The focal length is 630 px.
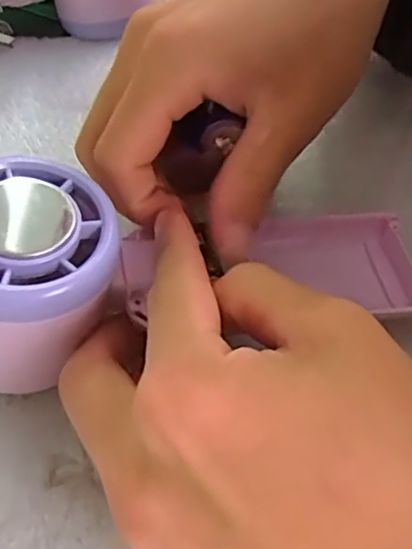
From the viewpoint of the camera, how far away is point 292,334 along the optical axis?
0.155m

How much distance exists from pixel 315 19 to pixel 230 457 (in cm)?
13.5

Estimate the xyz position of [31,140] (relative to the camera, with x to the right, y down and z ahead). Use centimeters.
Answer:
(-7.7, -5.9, 26.5)

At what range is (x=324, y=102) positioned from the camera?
0.670ft

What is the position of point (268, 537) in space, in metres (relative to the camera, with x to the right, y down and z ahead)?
(0.012, 0.051, 0.133)

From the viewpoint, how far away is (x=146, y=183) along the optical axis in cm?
19.9

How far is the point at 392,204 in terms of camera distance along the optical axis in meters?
0.255

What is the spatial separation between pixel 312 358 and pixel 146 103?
0.090 meters

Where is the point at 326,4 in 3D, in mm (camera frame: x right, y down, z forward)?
(38, -87, 194)

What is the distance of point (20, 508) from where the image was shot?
190 mm

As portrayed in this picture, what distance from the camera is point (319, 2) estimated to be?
0.193 meters

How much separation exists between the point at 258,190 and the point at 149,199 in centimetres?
3.5

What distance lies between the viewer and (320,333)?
0.152 metres

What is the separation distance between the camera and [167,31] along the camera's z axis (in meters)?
0.182

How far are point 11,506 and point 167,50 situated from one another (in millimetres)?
142

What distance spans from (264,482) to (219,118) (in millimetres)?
121

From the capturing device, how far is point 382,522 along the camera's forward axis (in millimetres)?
130
